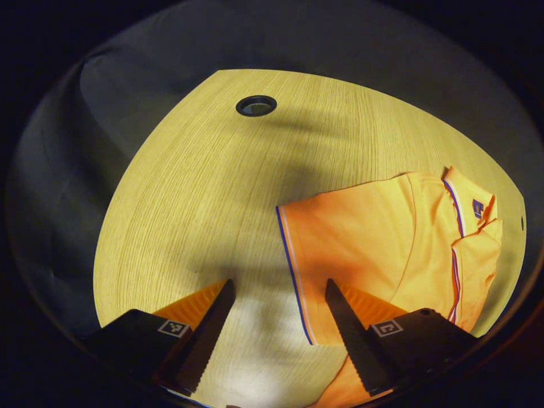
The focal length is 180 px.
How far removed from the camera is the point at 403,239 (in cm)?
14.8

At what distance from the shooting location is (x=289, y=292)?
14.6 cm

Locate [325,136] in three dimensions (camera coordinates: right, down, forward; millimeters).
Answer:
(65, -95, 204)

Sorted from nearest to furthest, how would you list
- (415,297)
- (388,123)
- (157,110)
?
(415,297), (388,123), (157,110)

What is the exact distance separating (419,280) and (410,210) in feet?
0.297

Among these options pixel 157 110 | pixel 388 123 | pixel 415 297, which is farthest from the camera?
pixel 157 110

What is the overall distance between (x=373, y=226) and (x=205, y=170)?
0.634ft

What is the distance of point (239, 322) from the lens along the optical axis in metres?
0.138

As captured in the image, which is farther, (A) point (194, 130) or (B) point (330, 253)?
(A) point (194, 130)

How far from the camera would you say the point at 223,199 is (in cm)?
18.1

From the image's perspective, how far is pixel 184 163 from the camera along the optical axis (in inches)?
7.91

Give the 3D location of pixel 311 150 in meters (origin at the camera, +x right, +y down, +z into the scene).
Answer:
(0.046, -0.070, 0.197)

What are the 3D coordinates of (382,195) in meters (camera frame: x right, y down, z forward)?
(0.118, -0.011, 0.168)

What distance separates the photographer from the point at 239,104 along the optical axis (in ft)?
0.763

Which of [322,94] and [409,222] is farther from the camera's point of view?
[322,94]

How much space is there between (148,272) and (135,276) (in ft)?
0.086

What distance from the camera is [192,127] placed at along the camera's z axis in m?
0.223

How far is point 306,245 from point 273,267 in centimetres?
3.7

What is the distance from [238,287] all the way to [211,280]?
2.8 cm

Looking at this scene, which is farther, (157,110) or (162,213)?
(157,110)

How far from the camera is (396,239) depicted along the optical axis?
149 mm

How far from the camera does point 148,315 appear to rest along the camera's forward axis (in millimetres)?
67

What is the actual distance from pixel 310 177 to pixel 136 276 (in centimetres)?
24.2
